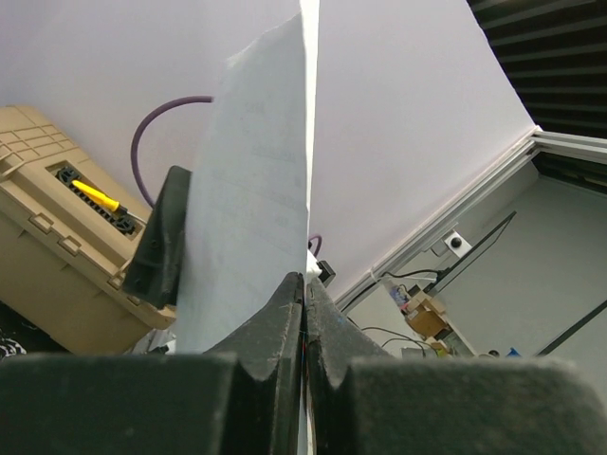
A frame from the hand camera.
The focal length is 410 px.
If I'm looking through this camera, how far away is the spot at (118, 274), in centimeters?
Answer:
63.4
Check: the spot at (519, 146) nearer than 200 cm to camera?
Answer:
yes
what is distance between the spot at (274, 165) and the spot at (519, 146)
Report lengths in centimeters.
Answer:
88.4
